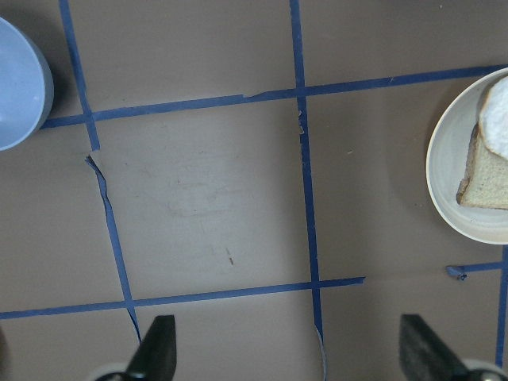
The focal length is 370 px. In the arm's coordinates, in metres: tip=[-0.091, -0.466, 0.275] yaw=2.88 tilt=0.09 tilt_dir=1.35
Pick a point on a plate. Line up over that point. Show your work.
Plate: pixel (486, 225)
Where the gripper would land: (267, 191)
Offset right in the image ~ 0.260 m
Offset up in the image ~ -0.047 m
Image right, in the arm's axes = (cos(yaw), sin(yaw)) = (cos(2.88), sin(2.88)) = (-0.966, 0.259)
Image up, in the arm's axes = (-sin(yaw), cos(yaw)) = (-0.259, -0.966)
Move = offset right * image right + offset up * image up = 0.260 * (-0.966, 0.259) + (-0.047) * (-0.259, -0.966) = (-0.239, 0.113) m
Goal = tip + move = (-0.091, -0.466) + (-0.239, 0.113) = (-0.330, -0.353) m
Length of the move = sqrt((-0.239)**2 + 0.113**2) = 0.264 m
Already lined up (within 0.02 m)? 0.264 >= 0.02, so no
